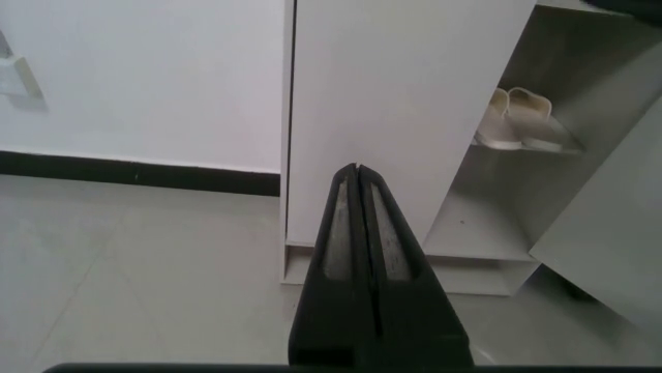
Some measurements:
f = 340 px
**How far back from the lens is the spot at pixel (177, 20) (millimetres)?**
That's 589mm.

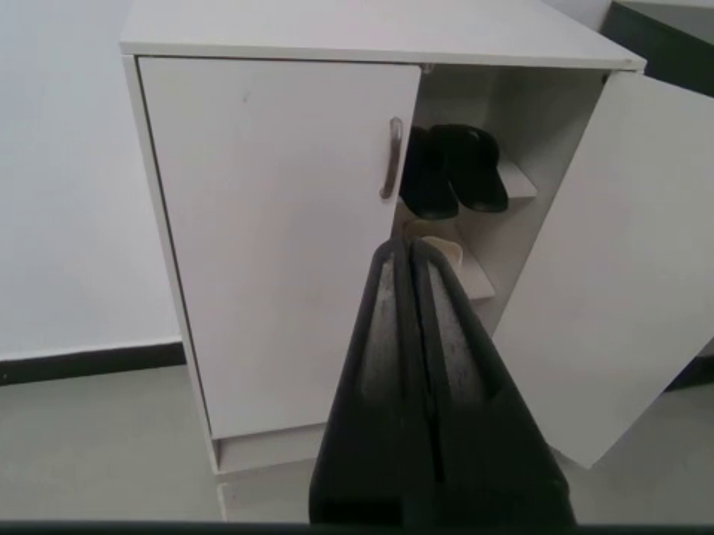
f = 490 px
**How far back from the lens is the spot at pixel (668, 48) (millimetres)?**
That's 629mm.

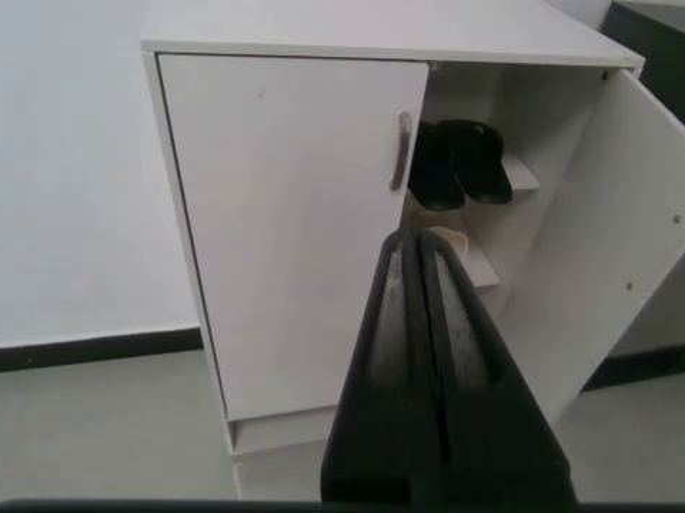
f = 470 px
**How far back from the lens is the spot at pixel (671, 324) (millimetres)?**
That's 882mm.

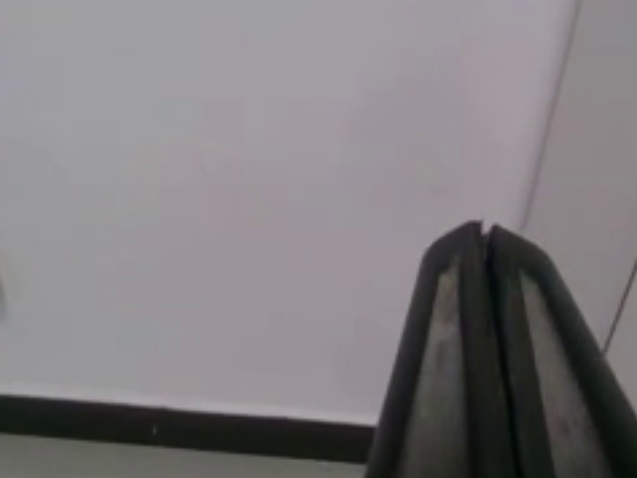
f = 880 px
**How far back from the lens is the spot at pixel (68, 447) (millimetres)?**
That's 1043mm.

